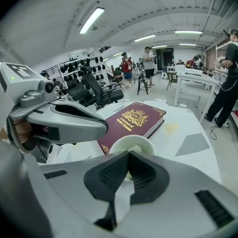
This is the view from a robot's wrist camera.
quick q: the point at (172,74) farther from cam than the book at (134,118)? (yes/no)
Yes
Along the viewing direction, how far away is the point at (98,107) in meters? Number only.
1.94
Estimate, in the real 3D scene, the distance from the book at (134,118) to the point at (194,108). [meters] Number only.
1.87
Quick one: depth of the point at (78,82) in meters? Number only.
1.78
Measure how far the point at (128,88) and the point at (164,78) are from each other. [meters] Number only.
2.66
How far is the point at (78,82) to the point at (98,107) in meters? Number only.
0.97
From the viewpoint of this shot, is the point at (185,131) under 0.11 metres away? (yes/no)
No
